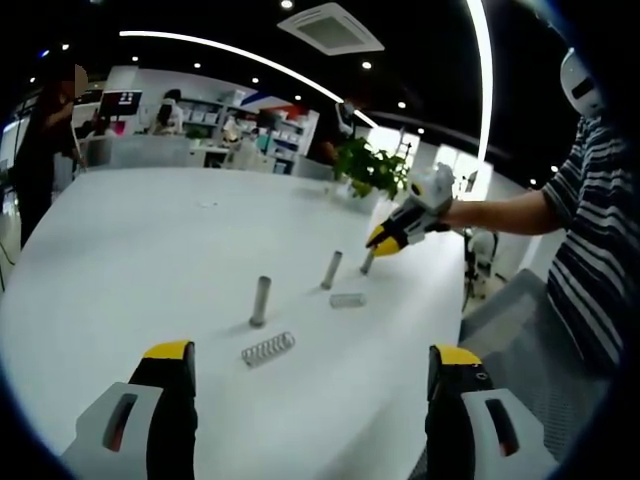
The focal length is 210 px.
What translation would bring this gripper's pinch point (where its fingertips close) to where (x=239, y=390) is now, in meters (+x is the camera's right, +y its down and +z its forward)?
(-0.066, 0.056, 0.019)

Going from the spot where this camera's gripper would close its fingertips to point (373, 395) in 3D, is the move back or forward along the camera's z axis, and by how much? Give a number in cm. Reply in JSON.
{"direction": "forward", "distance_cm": 4.5}

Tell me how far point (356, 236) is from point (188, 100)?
5098 mm

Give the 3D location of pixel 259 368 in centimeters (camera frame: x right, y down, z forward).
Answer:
(-5.0, 10.7, 16.1)

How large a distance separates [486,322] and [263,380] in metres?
0.372

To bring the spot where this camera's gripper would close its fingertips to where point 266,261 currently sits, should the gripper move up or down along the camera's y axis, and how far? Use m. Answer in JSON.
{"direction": "up", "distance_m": 0.038}

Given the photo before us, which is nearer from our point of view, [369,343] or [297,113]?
[369,343]

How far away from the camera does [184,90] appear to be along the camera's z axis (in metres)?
2.993

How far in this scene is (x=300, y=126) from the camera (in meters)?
4.993

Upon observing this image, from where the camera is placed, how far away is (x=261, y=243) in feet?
1.250

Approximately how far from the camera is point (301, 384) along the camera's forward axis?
158 mm

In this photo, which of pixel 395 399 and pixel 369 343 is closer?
pixel 395 399

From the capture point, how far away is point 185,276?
23.4 cm

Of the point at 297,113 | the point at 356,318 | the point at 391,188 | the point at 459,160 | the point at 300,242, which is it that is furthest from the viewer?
the point at 297,113

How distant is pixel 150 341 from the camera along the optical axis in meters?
0.136

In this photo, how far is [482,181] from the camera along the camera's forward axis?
11.314 ft

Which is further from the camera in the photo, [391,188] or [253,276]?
[391,188]

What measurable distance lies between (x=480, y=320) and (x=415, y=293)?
5.80 inches

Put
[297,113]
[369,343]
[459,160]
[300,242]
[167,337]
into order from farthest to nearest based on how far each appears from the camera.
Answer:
[297,113]
[459,160]
[300,242]
[369,343]
[167,337]

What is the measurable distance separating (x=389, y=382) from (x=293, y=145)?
5695mm

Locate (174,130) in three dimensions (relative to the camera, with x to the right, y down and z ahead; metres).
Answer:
(-1.511, -1.255, 1.620)

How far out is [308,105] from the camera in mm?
4844

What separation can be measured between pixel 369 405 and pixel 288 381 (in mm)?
78

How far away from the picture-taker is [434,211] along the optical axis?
307 millimetres

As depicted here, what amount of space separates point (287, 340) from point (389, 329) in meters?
0.141

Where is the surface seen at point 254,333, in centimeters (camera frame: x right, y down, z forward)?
(-6.3, 8.7, 19.7)

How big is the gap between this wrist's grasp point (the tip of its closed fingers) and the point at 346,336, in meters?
0.127
